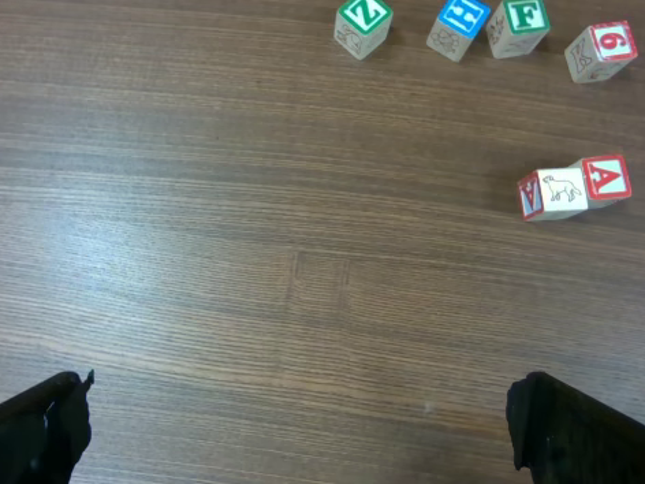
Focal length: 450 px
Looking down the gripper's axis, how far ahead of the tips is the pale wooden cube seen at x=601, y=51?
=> 10.5 inches.
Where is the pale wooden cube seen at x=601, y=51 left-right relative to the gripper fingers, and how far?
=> 8.2 inches to the right, roughly.
